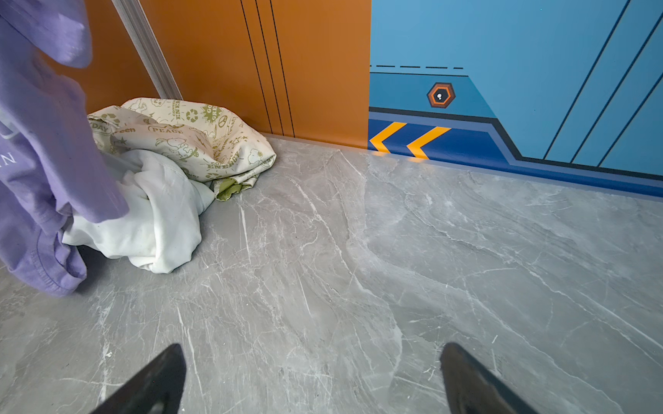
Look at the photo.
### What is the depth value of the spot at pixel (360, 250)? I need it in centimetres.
40 cm or so.

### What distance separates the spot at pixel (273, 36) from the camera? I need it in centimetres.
About 54 cm from the camera.

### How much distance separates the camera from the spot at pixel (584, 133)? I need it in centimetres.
Maybe 45 cm.

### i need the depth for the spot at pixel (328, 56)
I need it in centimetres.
Approximately 52 cm.

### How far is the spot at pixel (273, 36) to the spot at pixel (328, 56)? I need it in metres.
Best guess: 0.13 m.

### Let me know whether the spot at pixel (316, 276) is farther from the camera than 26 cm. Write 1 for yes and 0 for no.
1

